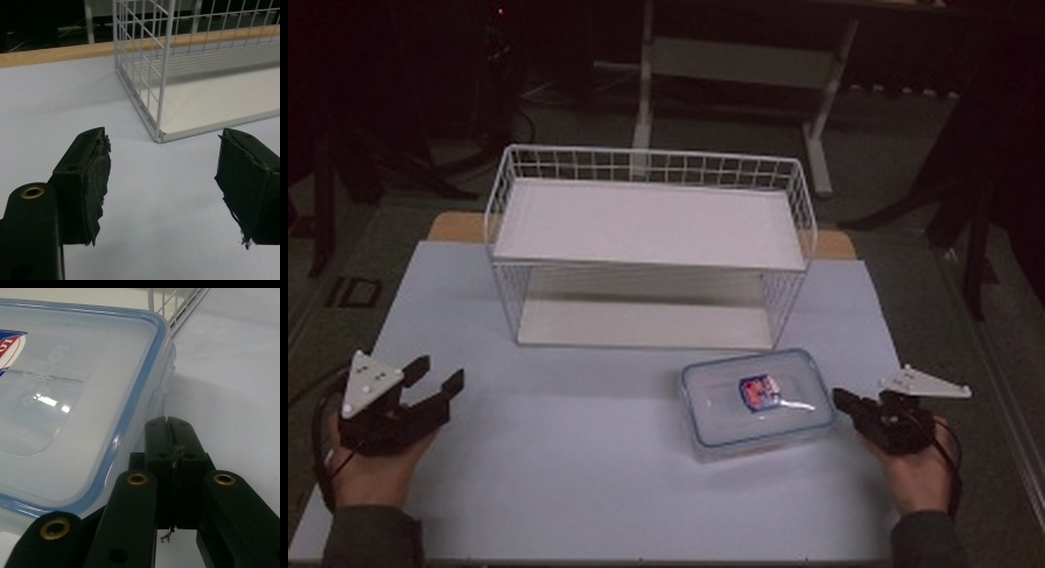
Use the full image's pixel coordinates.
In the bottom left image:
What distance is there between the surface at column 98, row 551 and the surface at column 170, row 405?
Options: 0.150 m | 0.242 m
0.150 m
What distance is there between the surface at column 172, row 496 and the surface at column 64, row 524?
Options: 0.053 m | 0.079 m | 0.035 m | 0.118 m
0.035 m
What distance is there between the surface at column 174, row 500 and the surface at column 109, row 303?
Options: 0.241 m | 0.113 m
0.241 m
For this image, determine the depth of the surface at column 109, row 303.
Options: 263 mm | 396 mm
263 mm
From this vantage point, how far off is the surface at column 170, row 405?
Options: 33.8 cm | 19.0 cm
19.0 cm
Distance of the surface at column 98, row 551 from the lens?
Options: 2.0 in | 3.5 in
2.0 in
